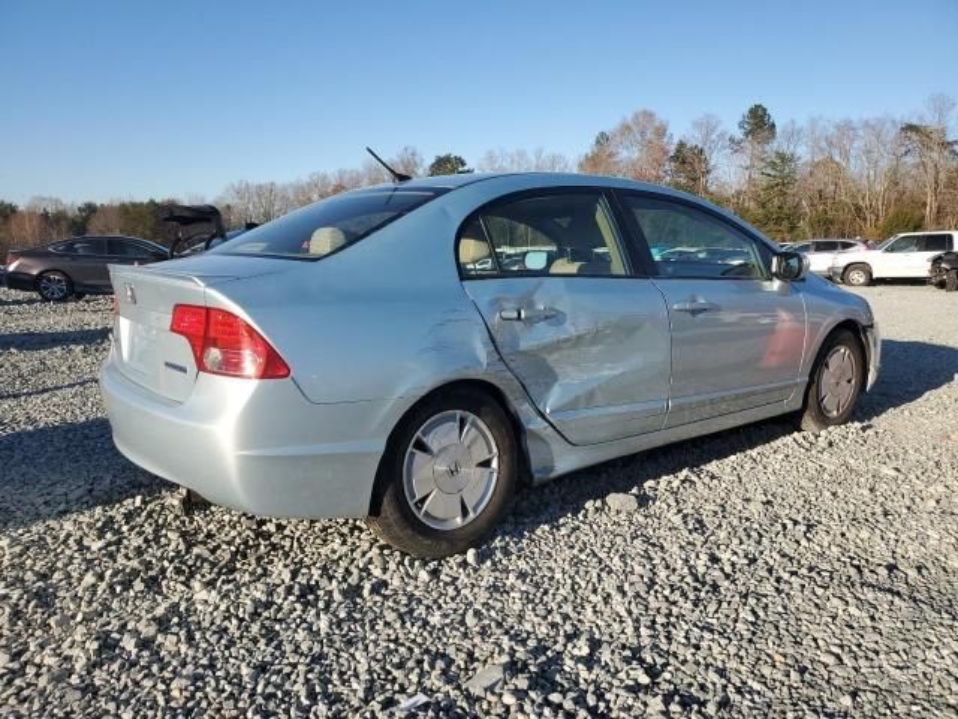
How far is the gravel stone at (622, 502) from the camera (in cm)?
360.5
